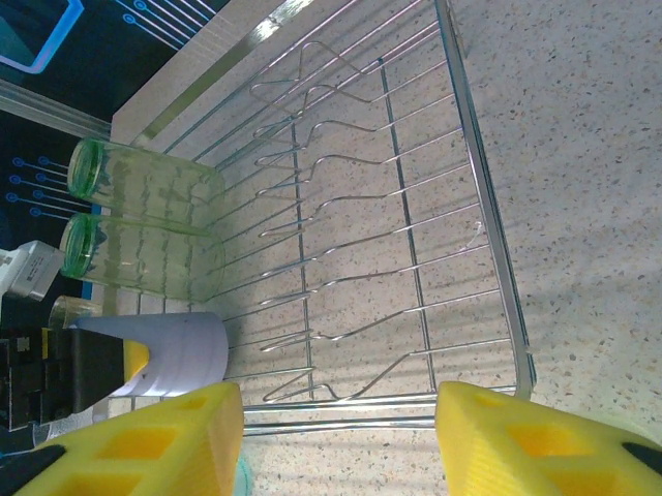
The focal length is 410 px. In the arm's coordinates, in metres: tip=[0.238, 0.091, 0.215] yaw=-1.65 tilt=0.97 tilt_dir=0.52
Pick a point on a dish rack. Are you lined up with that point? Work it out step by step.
Dish rack: at (368, 293)
Where the gripper would land if lowered straight down: (553, 381)
Offset right in the image ≈ -0.132 m
Offset up in the image ≈ 0.071 m
Image right, in the arm's axes = (cos(yaw), sin(yaw)) = (cos(-1.65), sin(-1.65)) = (-0.079, -0.997)
Image up, in the arm's axes = (-sin(yaw), cos(yaw)) = (0.997, -0.079)
Move = offset right × image right + offset up × image up = -0.132 × (-0.079, -0.997) + 0.071 × (0.997, -0.079) = (0.081, 0.126) m
Target = tip + move = (0.238, 0.091) + (0.081, 0.126) = (0.319, 0.217) m
Length of the move = √(0.081² + 0.126²) = 0.150 m
Lined up (within 0.02 m)? 0.150 ≥ 0.02, so no
